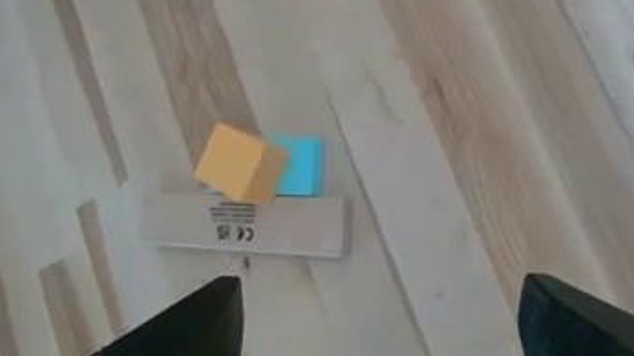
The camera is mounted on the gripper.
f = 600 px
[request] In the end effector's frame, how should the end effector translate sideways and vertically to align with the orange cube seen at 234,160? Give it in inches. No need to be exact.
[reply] 2 in to the left and 1 in down
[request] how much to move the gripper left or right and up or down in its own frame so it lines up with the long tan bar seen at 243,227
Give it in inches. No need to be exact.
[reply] 2 in to the left and 3 in down
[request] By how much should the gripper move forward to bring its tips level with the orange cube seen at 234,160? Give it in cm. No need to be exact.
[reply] 18 cm
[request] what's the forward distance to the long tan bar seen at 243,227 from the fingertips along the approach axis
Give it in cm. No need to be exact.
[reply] 20 cm
